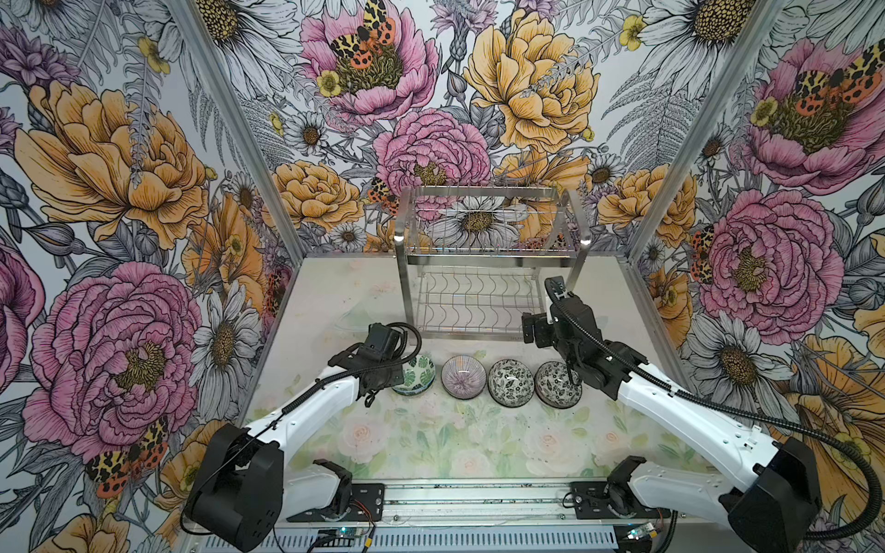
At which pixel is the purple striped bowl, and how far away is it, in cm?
(463, 377), 91.3 cm
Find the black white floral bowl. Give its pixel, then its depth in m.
(510, 382), 0.901 m
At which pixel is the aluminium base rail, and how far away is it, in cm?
(465, 499), 76.9 cm
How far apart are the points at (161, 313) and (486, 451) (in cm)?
73.8
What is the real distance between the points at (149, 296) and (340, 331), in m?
0.457
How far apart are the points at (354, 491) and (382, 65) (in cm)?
96.7
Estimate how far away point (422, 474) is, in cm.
78.9
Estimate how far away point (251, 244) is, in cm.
97.9
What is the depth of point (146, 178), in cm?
63.6
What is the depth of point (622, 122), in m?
0.928
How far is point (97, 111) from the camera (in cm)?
55.4
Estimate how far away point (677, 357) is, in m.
1.043
